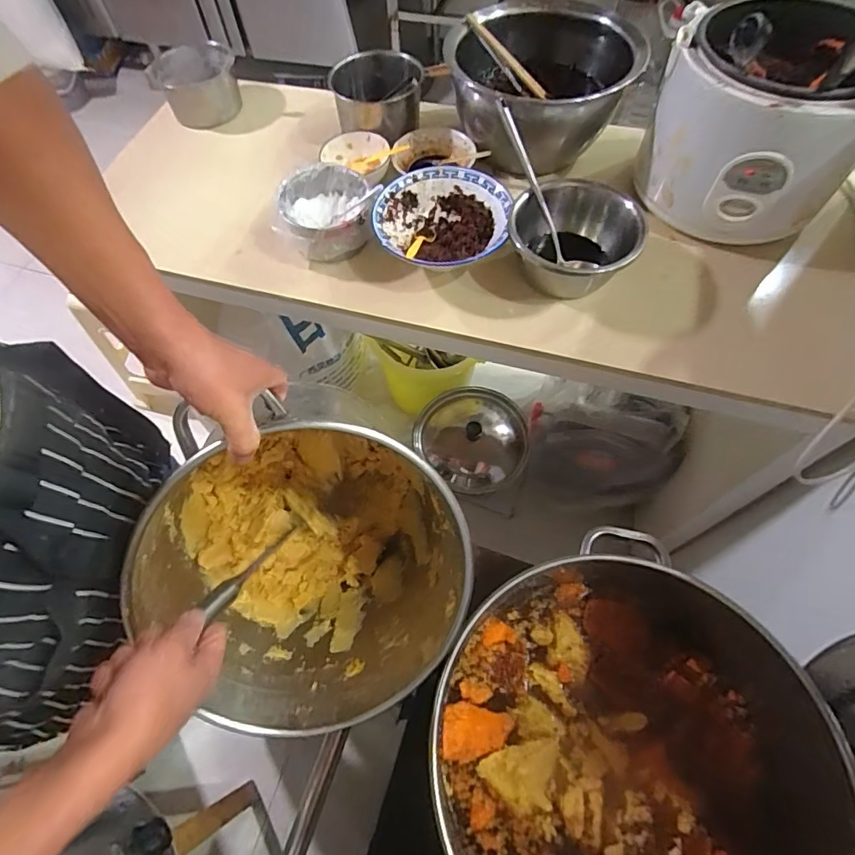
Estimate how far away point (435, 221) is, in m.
0.711
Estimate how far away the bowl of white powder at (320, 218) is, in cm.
77.6
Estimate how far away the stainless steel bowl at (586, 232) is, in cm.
69.5
